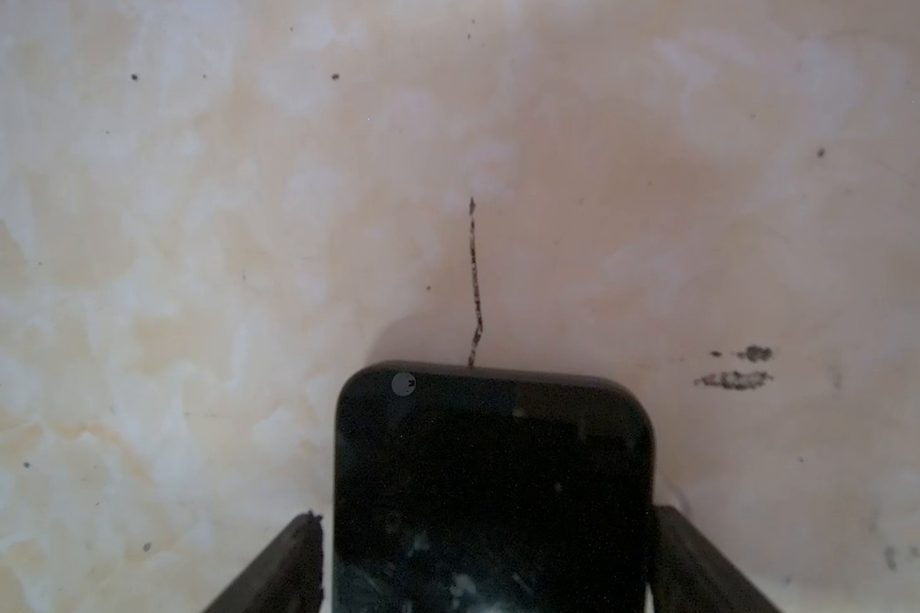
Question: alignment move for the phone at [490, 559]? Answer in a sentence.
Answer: In the wrist camera view, aligning the jaws with the phone at [490, 559] takes a move of 0.1 in right and 0.0 in down.

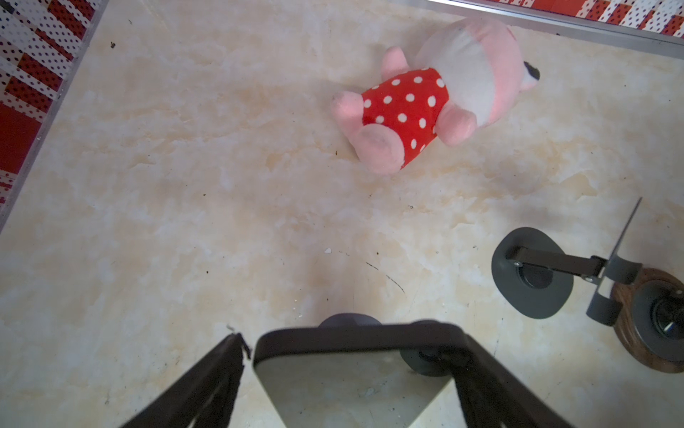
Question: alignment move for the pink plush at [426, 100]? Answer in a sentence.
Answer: In the wrist camera view, aligning the jaws with the pink plush at [426, 100] takes a move of 2.9 in right and 2.9 in up.

